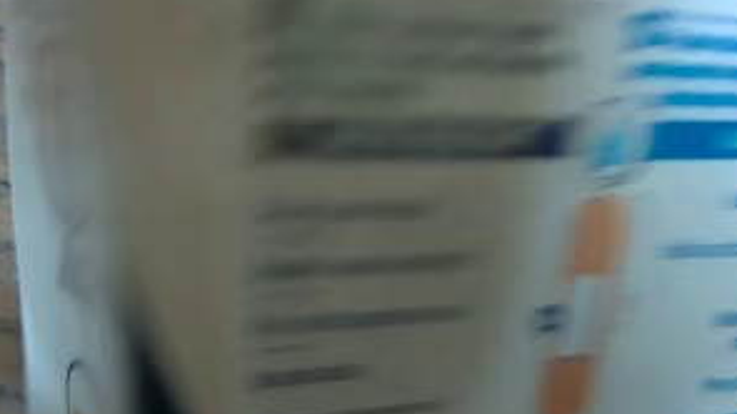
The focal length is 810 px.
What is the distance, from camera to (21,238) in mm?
109

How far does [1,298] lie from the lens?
11.1cm

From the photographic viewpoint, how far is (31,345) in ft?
0.365

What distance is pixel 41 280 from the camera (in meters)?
0.108

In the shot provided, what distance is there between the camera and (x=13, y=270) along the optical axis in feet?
0.362
